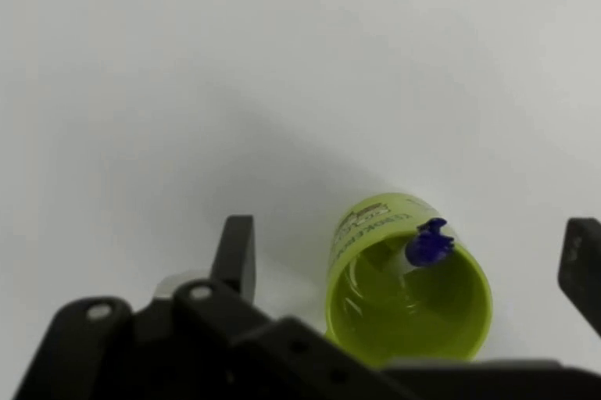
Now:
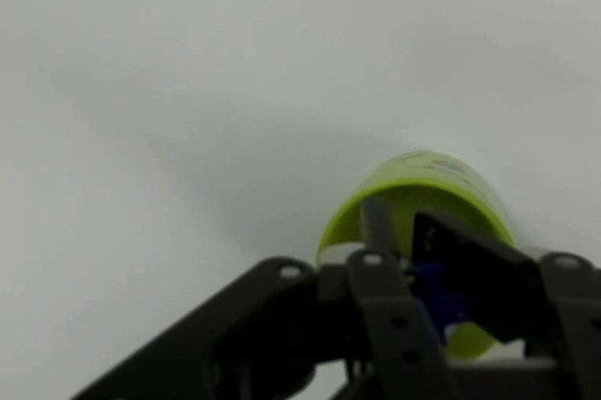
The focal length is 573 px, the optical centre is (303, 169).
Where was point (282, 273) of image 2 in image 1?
on the gripper
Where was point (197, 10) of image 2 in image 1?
[144, 35]
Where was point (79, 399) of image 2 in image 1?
on the gripper
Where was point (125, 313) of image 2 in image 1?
[14, 291]
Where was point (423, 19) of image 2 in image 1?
[339, 96]
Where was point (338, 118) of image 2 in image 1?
[252, 159]
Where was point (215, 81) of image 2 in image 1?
[148, 101]
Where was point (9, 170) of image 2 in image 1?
out of view
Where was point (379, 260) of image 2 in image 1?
on the gripper
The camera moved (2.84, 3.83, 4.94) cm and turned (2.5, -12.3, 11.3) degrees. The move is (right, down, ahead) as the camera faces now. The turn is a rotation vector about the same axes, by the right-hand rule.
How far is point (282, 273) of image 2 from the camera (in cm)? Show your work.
Same point in image 1: it moves with the camera, so can't triangulate
Depth by eye ≈ 12.1 cm
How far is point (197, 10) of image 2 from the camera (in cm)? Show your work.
Same point in image 1: (144, 35)
Lens distortion: small
Without the rotation = (144, 35) rotated by (-2.5, 12.3, -11.3) degrees = (251, 86)
Disparity in y = 86 - 10 = 76 px
Pixels from centre = 86 - 169 = -83 px
Depth = (focal length × move down - pixels from centre × move ahead) / disparity = (573 × 3.83 - (-83) × 4.94) / 76 = (2194.59 - (-410.02)) / 76 = 2604.61 / 76 = 34.3 cm
